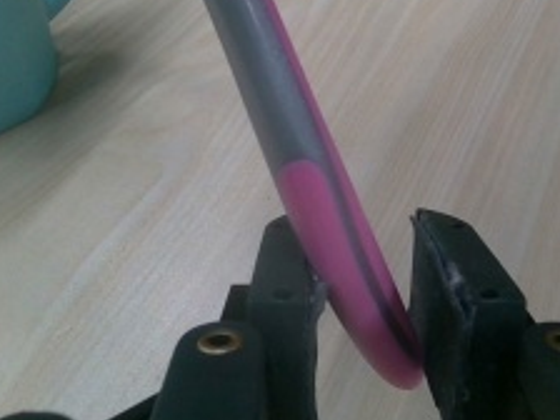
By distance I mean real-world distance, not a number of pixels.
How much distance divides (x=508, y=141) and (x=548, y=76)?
0.051m

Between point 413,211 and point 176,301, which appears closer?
point 176,301

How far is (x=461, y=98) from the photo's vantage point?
0.230 metres

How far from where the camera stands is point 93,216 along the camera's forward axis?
0.601ft

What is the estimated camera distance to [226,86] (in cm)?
22.1

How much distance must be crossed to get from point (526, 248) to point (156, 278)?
128 millimetres

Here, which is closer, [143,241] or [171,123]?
[143,241]

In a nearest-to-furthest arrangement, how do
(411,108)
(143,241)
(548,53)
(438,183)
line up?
(143,241) < (438,183) < (411,108) < (548,53)

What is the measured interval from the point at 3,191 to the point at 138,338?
0.236ft

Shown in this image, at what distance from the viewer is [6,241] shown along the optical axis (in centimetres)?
17.6

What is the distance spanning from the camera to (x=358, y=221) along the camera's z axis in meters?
0.089

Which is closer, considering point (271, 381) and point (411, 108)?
point (271, 381)

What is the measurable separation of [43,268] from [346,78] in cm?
13.8

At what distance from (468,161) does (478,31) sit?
0.086 metres

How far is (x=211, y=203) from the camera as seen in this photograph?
7.45 inches

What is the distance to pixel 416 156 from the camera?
0.686 feet

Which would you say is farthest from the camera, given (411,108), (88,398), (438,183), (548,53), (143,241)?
(548,53)

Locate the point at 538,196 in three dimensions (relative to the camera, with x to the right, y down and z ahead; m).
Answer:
(0.099, -0.005, 0.203)

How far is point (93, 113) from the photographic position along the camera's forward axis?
20.8 centimetres

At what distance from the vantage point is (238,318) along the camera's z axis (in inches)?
3.27

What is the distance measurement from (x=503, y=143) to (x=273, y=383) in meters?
0.174

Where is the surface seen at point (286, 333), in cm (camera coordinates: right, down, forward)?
(0.1, 1.8, 7.8)

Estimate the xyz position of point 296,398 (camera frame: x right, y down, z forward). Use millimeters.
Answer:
(2, 28, 80)
